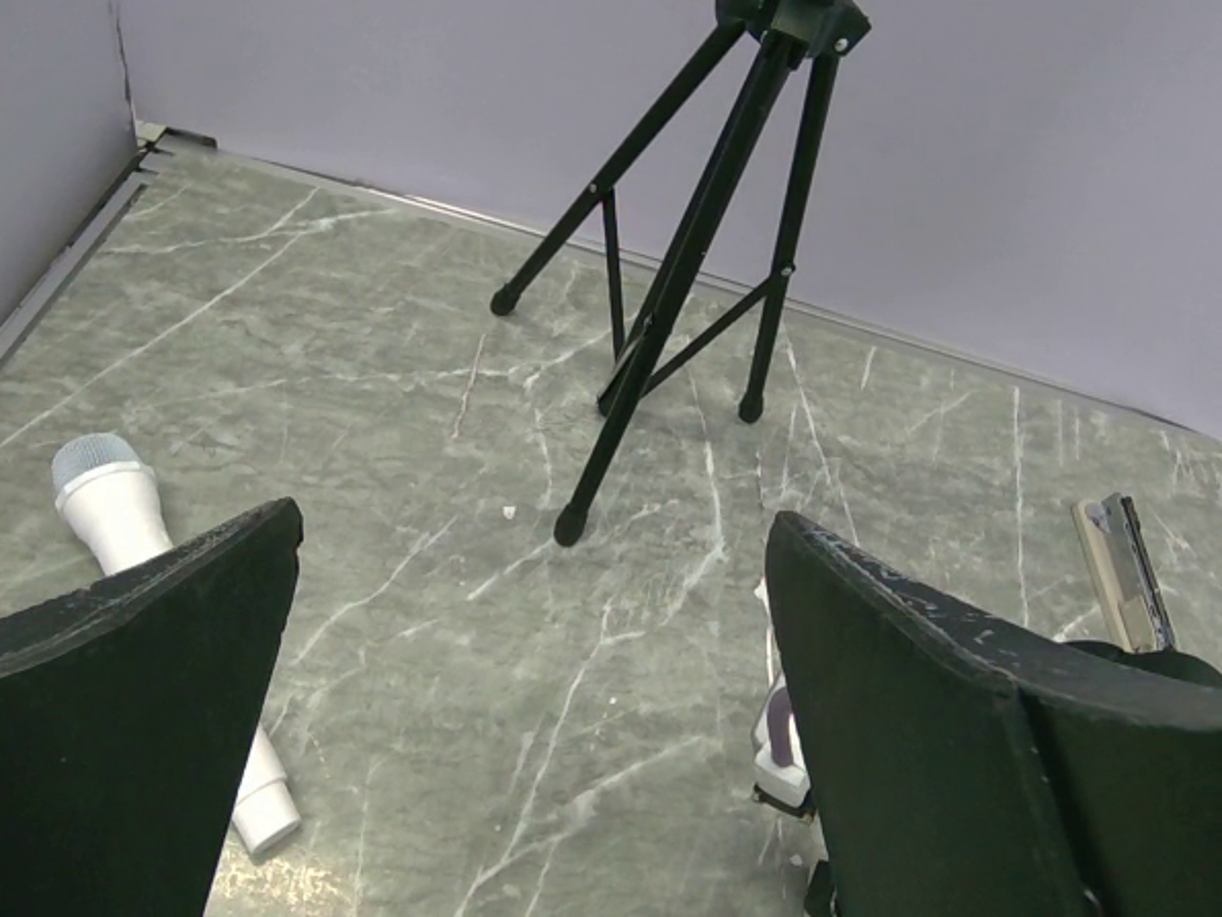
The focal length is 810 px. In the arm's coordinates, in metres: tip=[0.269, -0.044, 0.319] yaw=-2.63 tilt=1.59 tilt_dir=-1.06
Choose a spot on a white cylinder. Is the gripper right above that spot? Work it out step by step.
White cylinder: pixel (107, 497)
Where the gripper would land: (367, 878)
Offset right in the picture ~ -0.164 m
Offset up in the picture ~ 0.156 m
Picture right, in the arm's axes = (cos(yaw), sin(yaw)) = (cos(-2.63), sin(-2.63)) = (-0.872, -0.490)
Picture up, in the arm's axes = (-sin(yaw), cos(yaw)) = (0.490, -0.872)
Move = offset right * picture right + offset up * picture up = -0.164 * (-0.872, -0.490) + 0.156 * (0.490, -0.872) = (0.219, -0.056) m
Target = tip + move = (0.269, -0.044) + (0.219, -0.056) = (0.488, -0.100) m
Distance to move = sqrt(0.219**2 + (-0.056)**2) = 0.226 m
Lined up (within 0.02 m)? 0.226 >= 0.02, so no
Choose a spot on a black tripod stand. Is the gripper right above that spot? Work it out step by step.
Black tripod stand: pixel (792, 9)
Where the gripper would land: (367, 878)
Offset right in the picture ~ 0.105 m
Offset up in the picture ~ 0.286 m
Picture right, in the arm's axes = (cos(yaw), sin(yaw)) = (cos(-2.63), sin(-2.63)) = (-0.872, -0.490)
Picture up, in the arm's axes = (-sin(yaw), cos(yaw)) = (0.490, -0.872)
Move = offset right * picture right + offset up * picture up = 0.105 * (-0.872, -0.490) + 0.286 * (0.490, -0.872) = (0.049, -0.301) m
Target = tip + move = (0.269, -0.044) + (0.049, -0.301) = (0.318, -0.345) m
Distance to move = sqrt(0.049**2 + (-0.301)**2) = 0.305 m
Lined up (within 0.02 m)? 0.305 >= 0.02, so no
